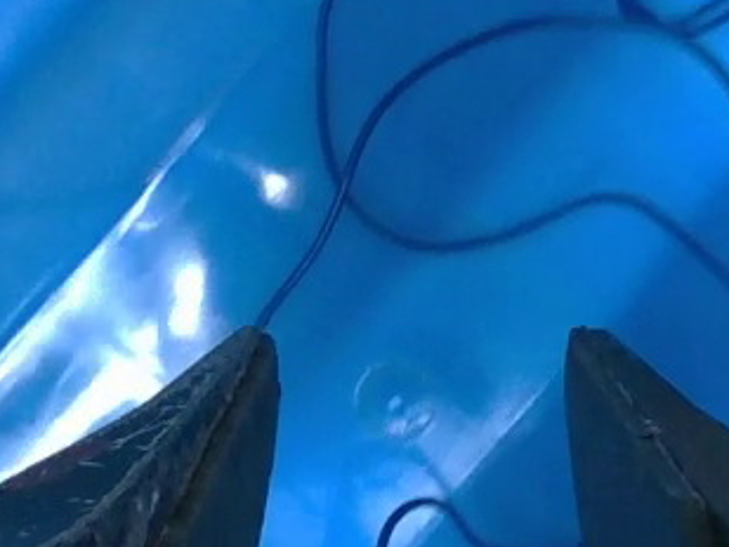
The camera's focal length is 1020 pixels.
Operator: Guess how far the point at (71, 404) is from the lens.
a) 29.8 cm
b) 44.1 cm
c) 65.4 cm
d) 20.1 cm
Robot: d)
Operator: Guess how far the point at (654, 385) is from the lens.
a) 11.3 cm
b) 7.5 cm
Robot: a)
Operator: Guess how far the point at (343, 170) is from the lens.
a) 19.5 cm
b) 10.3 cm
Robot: a)
